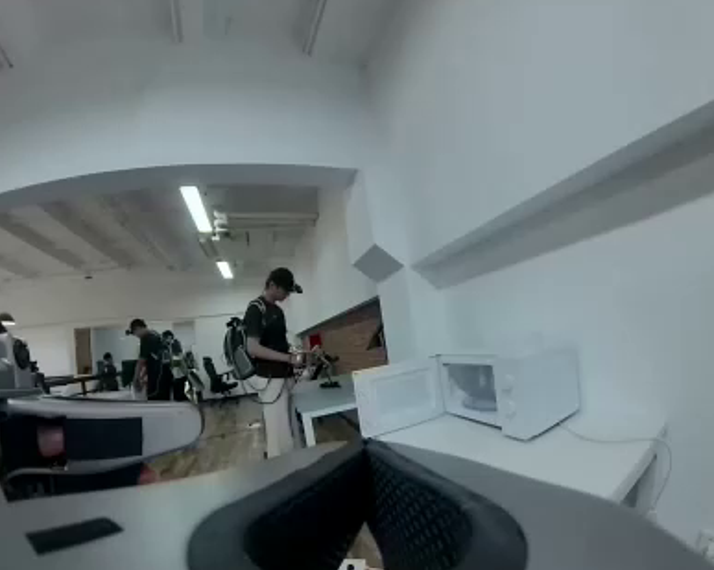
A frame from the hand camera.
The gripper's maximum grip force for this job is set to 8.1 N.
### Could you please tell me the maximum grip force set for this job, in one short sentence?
The maximum grip force is set to 8.1 N.

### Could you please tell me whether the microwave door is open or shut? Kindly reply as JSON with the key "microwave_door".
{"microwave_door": "open"}

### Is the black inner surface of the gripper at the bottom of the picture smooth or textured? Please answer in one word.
Textured

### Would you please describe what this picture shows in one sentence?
The picture shows a bright indoor room with a white microwave on a white table, a person in a dark cap and backpack standing at another table, and more people in the background.

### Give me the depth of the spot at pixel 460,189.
108.2cm

